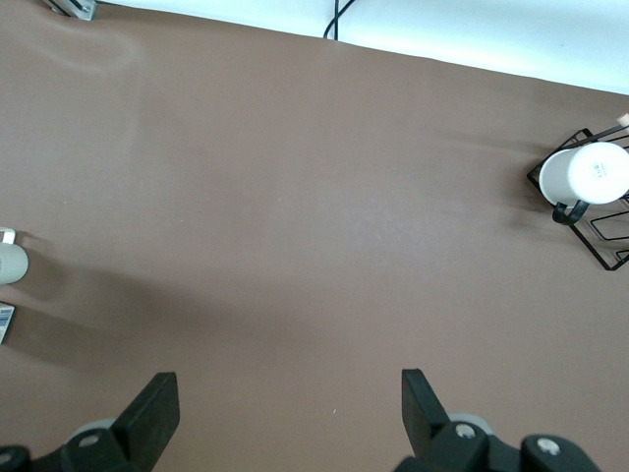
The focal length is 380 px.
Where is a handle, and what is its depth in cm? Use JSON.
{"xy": [560, 216], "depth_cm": 58.8}
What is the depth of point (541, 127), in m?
0.674
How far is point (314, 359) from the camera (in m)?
0.685
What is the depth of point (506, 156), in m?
0.676
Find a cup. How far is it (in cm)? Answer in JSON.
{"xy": [14, 260], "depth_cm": 67.2}
